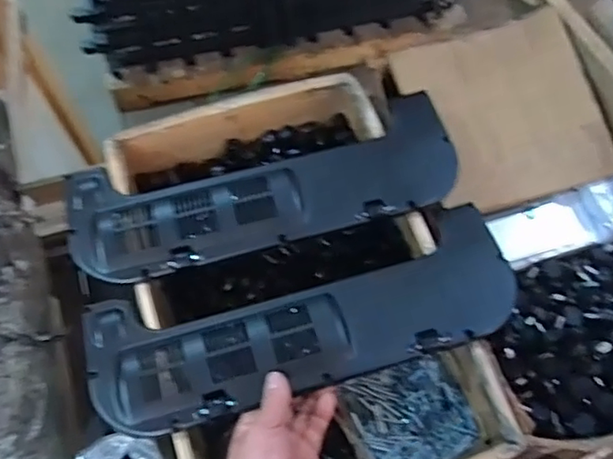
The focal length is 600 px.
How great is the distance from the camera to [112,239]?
707mm

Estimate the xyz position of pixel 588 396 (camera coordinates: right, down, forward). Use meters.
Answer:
(0.336, 0.200, 0.722)

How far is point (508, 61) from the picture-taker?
854 mm

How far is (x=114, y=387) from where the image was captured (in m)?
0.633

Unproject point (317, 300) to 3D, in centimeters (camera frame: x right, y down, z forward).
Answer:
(1.3, 7.9, 67.8)

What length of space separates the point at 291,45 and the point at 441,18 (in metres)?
0.464

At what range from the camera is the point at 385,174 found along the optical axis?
762mm

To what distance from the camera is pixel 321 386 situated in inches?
25.09

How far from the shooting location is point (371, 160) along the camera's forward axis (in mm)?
770

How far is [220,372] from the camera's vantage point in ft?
2.086

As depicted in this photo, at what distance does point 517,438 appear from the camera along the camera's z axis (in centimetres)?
62.7

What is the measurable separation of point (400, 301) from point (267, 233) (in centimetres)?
17.2

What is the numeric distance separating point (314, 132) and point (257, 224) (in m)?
0.234

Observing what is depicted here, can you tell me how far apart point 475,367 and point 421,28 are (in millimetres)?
1490

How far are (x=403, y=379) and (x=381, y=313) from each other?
164mm

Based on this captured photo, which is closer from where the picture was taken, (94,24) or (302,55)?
(94,24)

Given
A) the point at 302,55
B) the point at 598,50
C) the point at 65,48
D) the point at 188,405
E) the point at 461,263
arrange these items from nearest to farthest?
the point at 188,405 < the point at 461,263 < the point at 598,50 < the point at 302,55 < the point at 65,48

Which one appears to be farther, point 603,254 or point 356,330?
point 603,254

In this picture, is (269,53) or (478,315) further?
(269,53)

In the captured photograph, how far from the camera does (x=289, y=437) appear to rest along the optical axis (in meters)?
0.604

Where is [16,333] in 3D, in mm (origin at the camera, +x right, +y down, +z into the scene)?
(-320, 115, 667)

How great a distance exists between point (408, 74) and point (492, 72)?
11.9 cm

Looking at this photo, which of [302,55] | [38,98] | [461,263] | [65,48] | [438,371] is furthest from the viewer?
[65,48]
